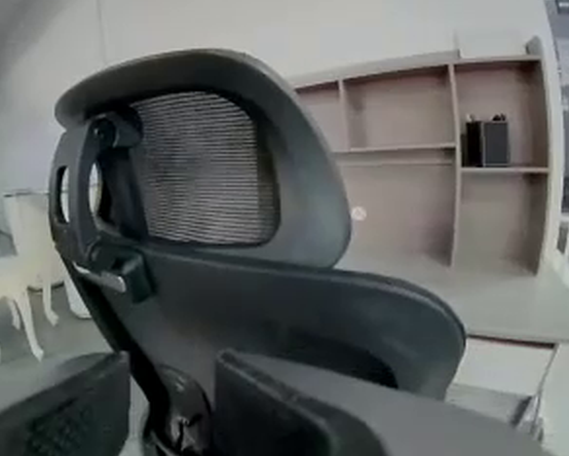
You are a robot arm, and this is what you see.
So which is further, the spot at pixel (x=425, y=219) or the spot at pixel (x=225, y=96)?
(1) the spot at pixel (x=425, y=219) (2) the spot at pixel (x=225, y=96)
(1) the spot at pixel (x=425, y=219)
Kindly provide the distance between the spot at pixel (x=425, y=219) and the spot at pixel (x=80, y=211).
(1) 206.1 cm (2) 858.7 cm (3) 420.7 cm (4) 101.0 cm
(4) 101.0 cm
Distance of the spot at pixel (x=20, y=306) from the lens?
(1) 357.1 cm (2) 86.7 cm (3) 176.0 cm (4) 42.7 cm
(2) 86.7 cm
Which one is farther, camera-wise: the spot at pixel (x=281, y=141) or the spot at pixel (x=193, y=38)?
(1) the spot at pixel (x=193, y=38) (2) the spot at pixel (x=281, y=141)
(1) the spot at pixel (x=193, y=38)
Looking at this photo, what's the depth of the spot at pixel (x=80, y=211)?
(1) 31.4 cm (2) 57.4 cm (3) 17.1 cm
(3) 17.1 cm
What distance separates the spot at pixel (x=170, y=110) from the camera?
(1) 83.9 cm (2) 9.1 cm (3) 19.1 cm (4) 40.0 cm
(3) 19.1 cm
